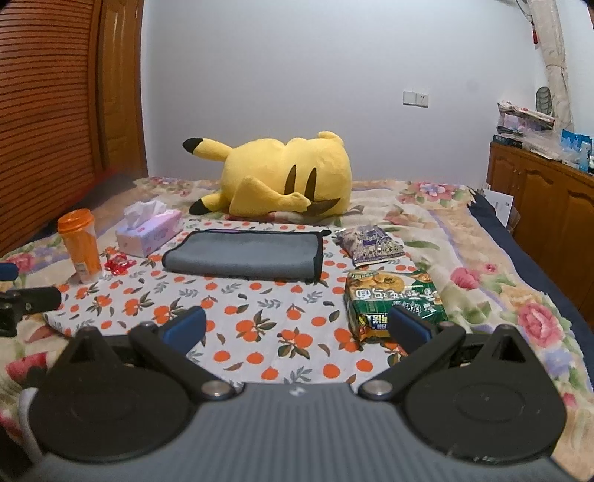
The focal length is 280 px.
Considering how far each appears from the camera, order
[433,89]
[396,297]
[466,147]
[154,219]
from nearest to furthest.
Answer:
[396,297] → [154,219] → [433,89] → [466,147]

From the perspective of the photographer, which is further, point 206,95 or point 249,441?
point 206,95

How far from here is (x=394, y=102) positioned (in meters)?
1.517

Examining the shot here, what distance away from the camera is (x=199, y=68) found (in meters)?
1.573

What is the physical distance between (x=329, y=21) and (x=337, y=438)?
77.35 inches

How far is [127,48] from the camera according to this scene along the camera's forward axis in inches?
52.56

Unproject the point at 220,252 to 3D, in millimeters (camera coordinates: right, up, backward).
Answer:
(-154, -17, -532)

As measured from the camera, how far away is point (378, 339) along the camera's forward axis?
13.52 inches

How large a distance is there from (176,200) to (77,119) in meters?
0.562

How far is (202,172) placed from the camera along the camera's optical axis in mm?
1930

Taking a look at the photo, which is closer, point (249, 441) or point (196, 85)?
point (249, 441)

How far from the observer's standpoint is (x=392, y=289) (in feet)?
1.262

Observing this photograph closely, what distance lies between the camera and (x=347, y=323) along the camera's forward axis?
0.373 m

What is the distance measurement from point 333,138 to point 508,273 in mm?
612

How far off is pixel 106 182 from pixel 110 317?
0.799 meters

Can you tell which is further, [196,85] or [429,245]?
[196,85]

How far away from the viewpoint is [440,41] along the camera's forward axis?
125.6 cm

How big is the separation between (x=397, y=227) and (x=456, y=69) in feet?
4.887

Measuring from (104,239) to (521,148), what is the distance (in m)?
1.997

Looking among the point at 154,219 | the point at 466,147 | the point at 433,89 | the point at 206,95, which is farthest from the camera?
the point at 206,95

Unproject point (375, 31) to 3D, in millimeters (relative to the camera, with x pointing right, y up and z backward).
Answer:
(494, 1362, -1320)

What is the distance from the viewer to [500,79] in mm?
1253

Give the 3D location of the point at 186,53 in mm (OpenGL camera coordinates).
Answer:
(-808, 1380, -1521)
